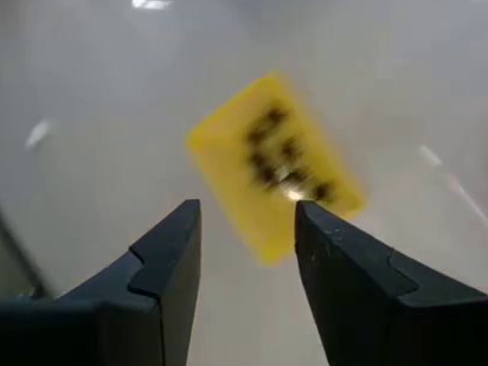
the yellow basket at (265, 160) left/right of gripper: right
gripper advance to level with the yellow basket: 295 millimetres
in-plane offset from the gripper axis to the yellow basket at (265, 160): right: 38 millimetres, down: 96 millimetres
